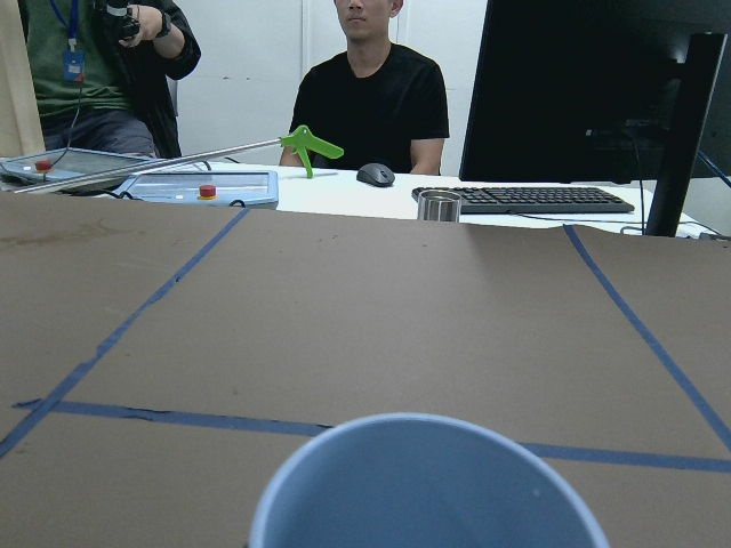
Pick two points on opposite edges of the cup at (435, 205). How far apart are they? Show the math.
True span ~ 5.3 cm
Edges: (418, 205), (459, 205)
Span in pixels = 459 - 418 = 41 px
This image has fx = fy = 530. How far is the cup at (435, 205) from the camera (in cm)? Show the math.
Depth = focal length * true span / span in pixels = 530 * 5.3 / 41 = 68.5 cm
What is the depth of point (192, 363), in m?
0.356
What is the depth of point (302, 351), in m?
0.376
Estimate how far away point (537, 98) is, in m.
0.682
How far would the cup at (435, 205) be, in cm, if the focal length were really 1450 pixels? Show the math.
Depth = focal length * true span / span in pixels = 1450 * 5.3 / 41 = 187.4 cm
